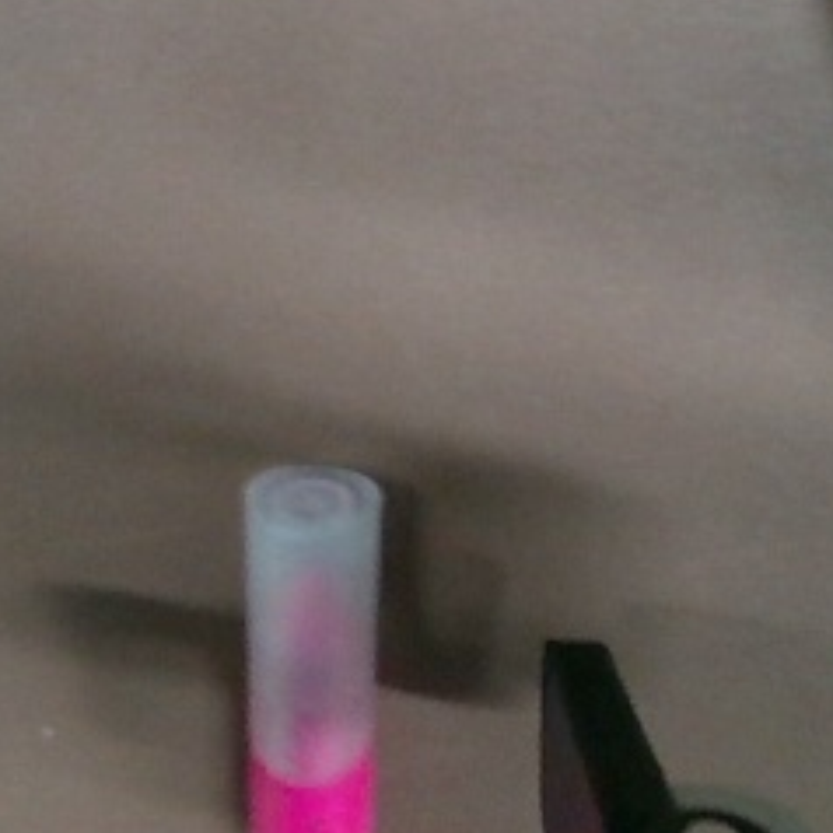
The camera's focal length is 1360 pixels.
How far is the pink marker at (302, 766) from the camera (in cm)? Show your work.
Physical size ≈ 1.5 cm
Endpoints: (250, 766), (372, 766)
Apparent size = 372 - 250 = 122 px
Distance = focal length × physical size / apparent size = 1360 × 1.5 / 122 = 16.7 cm
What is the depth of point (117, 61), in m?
0.14
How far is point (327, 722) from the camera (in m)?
0.16
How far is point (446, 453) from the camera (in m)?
0.16
